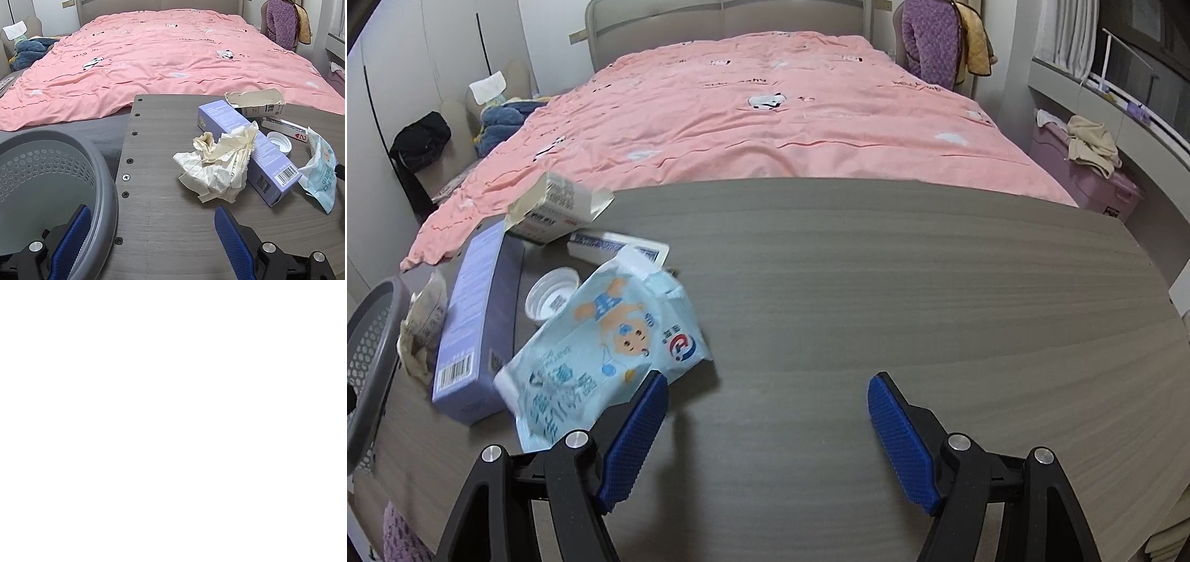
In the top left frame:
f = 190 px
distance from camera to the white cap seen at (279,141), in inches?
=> Approximately 9.7 inches.
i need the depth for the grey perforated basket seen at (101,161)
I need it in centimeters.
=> Approximately 19.4 centimeters.
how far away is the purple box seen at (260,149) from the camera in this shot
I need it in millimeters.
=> Approximately 198 millimeters.
